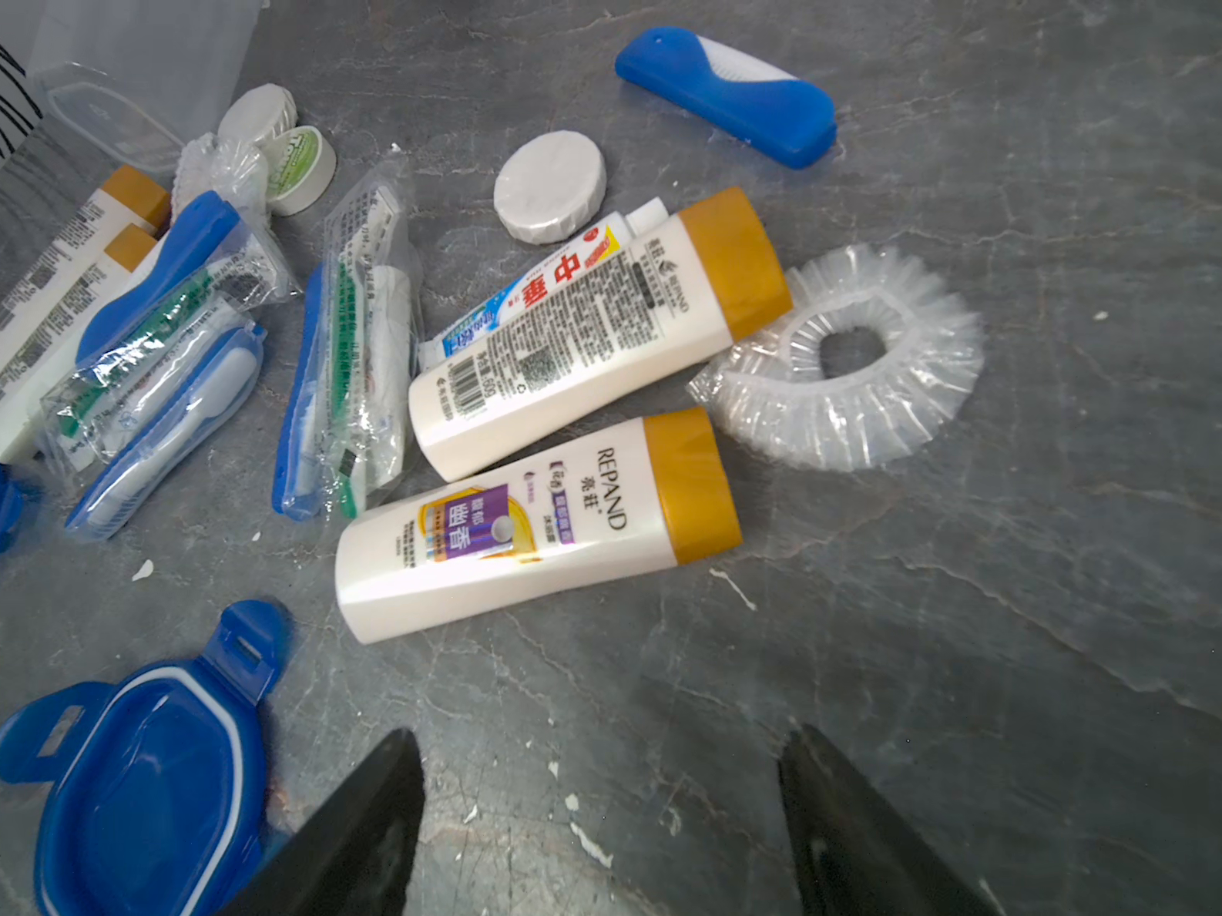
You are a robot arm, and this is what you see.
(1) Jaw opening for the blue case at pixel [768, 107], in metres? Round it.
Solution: 0.03
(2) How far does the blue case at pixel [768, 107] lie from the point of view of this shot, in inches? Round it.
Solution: 7
